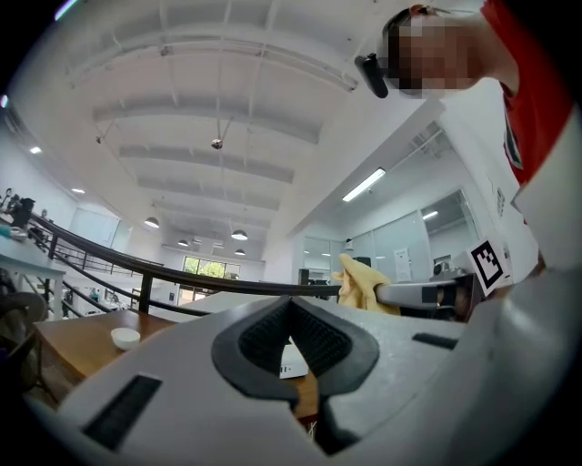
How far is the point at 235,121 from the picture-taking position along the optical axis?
2.067 metres

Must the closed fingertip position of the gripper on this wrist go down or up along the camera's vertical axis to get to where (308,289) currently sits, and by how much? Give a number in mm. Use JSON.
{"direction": "down", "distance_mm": 377}

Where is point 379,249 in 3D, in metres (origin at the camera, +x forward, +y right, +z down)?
(3.053, 2.263, 0.479)

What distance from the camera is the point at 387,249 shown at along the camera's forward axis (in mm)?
2837

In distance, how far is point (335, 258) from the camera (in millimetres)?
4259

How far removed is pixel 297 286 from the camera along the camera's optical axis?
939 millimetres

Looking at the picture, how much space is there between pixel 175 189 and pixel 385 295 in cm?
558.7

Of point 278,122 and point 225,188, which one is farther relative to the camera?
point 225,188

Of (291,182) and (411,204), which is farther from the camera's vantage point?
(291,182)

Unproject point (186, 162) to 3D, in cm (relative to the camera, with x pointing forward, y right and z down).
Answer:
(299.2, -275.2, -184.5)

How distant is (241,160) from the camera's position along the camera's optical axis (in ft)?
10.653

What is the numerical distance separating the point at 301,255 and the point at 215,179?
3448 mm

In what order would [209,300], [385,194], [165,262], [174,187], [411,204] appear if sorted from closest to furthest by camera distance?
1. [209,300]
2. [411,204]
3. [385,194]
4. [174,187]
5. [165,262]

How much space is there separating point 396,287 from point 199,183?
5031mm

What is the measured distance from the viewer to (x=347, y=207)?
3.981 metres

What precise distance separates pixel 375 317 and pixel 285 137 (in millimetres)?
3091

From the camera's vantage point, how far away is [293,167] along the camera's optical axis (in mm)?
3487

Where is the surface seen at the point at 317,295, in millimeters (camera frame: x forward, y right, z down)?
(972, 219, 490)

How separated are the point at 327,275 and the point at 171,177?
586.4 cm

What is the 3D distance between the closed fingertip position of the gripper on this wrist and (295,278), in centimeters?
369.4

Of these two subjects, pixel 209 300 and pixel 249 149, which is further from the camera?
pixel 249 149

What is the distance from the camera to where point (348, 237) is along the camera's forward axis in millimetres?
4105

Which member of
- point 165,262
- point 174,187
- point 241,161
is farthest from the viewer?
point 165,262

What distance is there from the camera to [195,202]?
177.97 inches

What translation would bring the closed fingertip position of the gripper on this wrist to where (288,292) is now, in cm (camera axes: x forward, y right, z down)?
(79.0, -0.9, 37.4)

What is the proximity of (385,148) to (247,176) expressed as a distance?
3407 mm

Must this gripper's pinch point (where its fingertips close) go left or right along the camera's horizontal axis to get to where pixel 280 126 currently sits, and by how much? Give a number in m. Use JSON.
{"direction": "left", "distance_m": 0.170}
